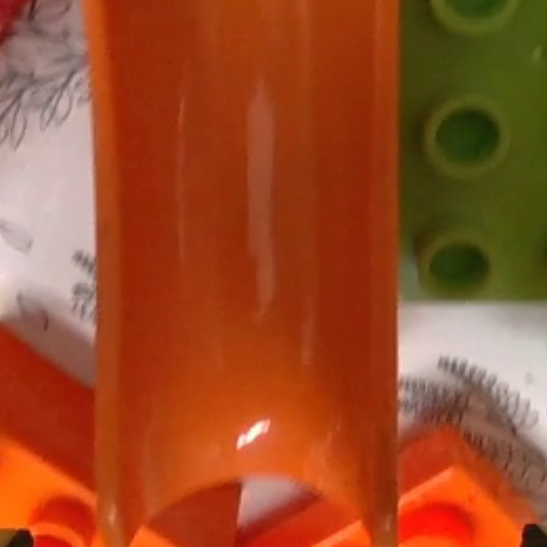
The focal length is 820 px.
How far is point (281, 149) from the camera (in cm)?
8.6
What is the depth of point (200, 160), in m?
0.087
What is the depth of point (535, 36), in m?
0.087
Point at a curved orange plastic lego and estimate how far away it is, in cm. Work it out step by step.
Position in the image: (244, 19)
Endpoints: (99, 227), (397, 227)
Apparent span = 397 - 99 = 298 px
Real span ≈ 3.1 cm
Distance = focal length · real span / apparent span = 820 · 3.1 / 298 = 8.5 cm
